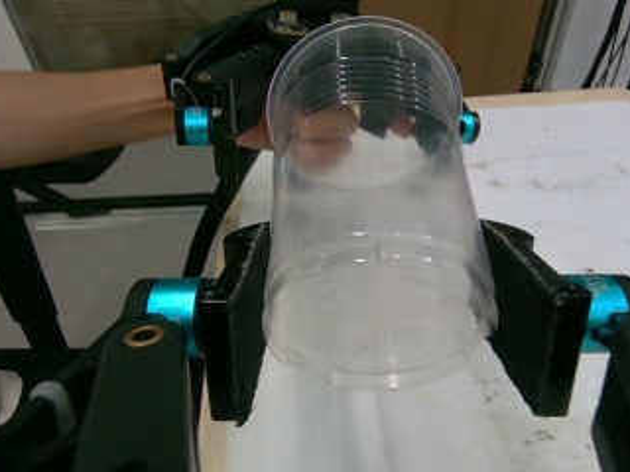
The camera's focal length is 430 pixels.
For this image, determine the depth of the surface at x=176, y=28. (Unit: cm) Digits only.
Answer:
239.3
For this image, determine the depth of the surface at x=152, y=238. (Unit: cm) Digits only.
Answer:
141.7
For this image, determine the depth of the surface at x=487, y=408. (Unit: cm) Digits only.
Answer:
22.7
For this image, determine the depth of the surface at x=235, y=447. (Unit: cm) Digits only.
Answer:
21.9
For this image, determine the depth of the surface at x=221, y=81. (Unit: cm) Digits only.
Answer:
17.1
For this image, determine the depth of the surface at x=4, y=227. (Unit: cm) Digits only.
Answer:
45.5
